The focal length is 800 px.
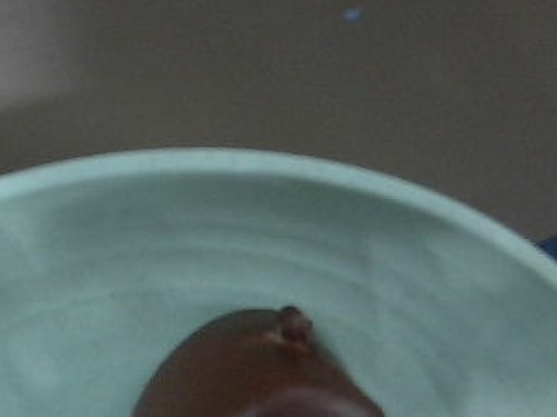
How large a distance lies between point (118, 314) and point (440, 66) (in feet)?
0.233

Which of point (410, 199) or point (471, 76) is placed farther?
point (471, 76)

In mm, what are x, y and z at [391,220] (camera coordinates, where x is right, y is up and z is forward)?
(18, -2, 128)

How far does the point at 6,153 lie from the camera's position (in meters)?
0.131

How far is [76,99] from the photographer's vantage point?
13.1 cm

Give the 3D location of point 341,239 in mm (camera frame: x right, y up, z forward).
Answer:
(10, -5, 136)

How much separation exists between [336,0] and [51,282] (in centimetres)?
6.7

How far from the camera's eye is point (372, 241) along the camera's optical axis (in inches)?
5.33

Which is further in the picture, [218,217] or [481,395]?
[481,395]

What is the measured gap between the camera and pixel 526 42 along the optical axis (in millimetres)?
146

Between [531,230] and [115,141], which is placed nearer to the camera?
[115,141]

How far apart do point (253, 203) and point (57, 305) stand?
0.129 feet

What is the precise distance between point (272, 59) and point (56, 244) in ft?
0.156

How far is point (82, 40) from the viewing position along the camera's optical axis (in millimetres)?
128

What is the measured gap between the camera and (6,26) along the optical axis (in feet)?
0.409

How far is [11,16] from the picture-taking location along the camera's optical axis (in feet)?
0.409

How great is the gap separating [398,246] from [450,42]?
0.121ft

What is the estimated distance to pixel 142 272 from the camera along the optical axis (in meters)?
0.136

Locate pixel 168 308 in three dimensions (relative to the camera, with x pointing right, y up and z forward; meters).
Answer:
(-0.020, -0.018, 0.141)

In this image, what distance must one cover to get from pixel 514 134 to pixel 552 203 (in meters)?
0.017

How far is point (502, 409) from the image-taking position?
0.159 m
